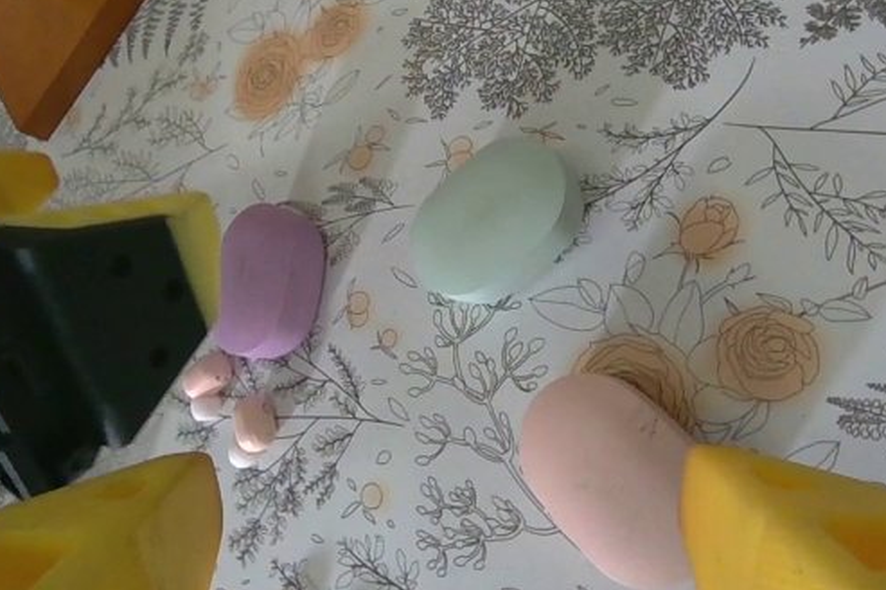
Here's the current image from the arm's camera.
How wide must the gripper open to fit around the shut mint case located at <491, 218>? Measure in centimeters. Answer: 5.9 centimeters
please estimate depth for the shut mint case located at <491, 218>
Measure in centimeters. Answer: 22.0 centimeters
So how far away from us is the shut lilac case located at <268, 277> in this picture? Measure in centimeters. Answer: 26.1 centimeters
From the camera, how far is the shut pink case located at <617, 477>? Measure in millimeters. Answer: 180 millimeters
